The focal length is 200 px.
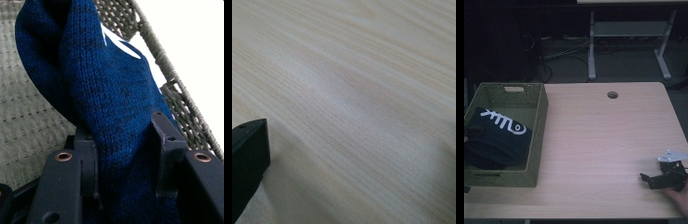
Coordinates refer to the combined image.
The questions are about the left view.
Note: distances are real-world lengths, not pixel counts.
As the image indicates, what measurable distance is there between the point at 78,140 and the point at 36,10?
62mm

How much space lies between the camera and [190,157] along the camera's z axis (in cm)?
7.4

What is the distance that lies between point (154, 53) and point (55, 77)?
6.91 inches

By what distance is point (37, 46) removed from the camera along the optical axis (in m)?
0.102

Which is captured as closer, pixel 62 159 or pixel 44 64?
pixel 62 159

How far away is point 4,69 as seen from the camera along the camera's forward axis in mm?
270

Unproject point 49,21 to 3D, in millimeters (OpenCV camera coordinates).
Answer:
(-29, -42, 93)

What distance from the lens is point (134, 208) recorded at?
0.285 feet

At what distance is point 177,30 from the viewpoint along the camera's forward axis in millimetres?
493

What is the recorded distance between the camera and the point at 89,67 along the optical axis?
0.276 feet

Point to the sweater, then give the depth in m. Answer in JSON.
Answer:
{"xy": [110, 112], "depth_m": 0.085}

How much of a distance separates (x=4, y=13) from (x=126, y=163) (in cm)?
32.8

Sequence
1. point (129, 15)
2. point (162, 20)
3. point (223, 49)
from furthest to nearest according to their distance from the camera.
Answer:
point (223, 49) > point (162, 20) > point (129, 15)

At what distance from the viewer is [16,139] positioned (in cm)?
24.1

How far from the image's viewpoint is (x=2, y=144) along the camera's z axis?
23.3 centimetres

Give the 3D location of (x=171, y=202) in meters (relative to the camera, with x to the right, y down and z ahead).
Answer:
(0.025, 0.039, 0.088)

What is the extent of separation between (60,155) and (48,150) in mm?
193

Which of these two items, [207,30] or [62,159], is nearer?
[62,159]
